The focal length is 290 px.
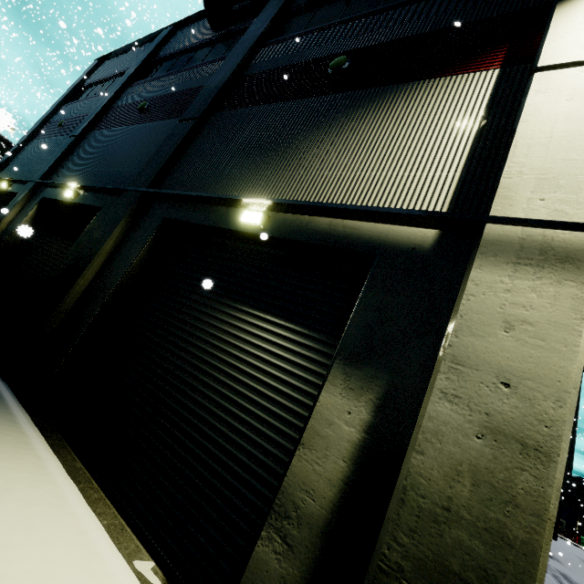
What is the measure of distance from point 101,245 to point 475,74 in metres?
7.87

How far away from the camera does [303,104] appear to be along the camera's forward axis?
20.5 ft

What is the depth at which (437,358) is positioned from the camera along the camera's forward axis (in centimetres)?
281

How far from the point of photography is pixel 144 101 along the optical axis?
10.6 metres

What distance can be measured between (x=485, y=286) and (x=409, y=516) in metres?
2.15

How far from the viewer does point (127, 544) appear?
141 inches

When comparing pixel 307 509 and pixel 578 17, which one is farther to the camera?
pixel 578 17

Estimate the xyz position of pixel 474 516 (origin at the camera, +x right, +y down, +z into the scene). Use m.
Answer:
(1.36, 1.68, 2.18)

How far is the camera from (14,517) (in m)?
3.00

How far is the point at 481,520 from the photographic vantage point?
2152mm

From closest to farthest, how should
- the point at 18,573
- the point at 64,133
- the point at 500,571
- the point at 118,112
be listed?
the point at 500,571, the point at 18,573, the point at 118,112, the point at 64,133

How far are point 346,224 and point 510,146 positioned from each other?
6.93 feet

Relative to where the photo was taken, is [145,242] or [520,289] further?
[145,242]

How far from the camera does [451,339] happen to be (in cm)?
279

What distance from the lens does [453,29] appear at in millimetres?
5293

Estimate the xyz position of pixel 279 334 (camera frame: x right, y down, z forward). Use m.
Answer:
(-0.18, 0.62, 4.26)

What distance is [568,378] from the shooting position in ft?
7.59

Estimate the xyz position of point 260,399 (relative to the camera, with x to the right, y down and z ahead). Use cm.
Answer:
(-42, 144, 392)

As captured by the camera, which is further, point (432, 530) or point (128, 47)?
point (128, 47)

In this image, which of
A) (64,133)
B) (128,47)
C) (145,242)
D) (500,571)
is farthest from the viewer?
(128,47)

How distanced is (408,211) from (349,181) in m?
1.38

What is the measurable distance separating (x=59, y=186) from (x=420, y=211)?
12.2m

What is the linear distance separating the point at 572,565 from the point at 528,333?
3510 cm
